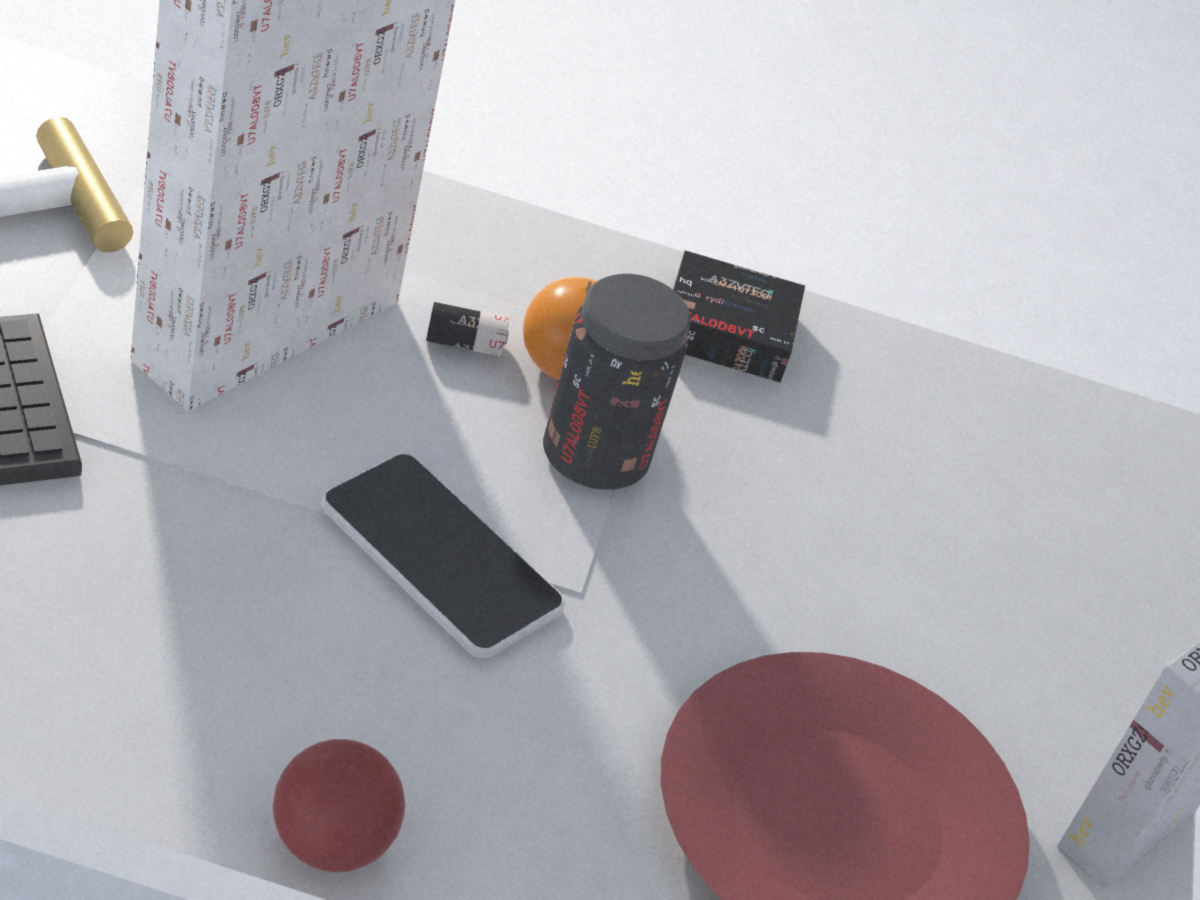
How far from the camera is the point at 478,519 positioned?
1310mm

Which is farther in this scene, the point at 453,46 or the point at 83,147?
the point at 453,46

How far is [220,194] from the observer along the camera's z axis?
1224 millimetres

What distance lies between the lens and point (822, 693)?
4.159ft

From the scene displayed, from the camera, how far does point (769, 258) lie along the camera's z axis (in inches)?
102.21

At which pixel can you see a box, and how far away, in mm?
[739,315], 1465 mm

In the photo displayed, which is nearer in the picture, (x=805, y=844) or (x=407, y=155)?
(x=805, y=844)

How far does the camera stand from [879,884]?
1.190 metres

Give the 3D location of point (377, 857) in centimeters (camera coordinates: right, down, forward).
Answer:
(-11.2, 20.5, 110.9)

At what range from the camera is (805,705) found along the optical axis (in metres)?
1.262

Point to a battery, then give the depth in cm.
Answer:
(468,329), 140.7 cm

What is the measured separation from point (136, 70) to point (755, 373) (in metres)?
1.364

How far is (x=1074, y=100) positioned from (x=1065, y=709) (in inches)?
71.40

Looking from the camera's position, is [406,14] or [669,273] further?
[669,273]

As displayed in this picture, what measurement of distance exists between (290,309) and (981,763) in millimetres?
494

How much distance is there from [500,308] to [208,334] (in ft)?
0.761

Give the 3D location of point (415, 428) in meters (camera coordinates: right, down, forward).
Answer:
(-0.114, -0.013, 1.365)

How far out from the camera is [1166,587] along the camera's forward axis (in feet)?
4.616

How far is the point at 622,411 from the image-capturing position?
1306 mm
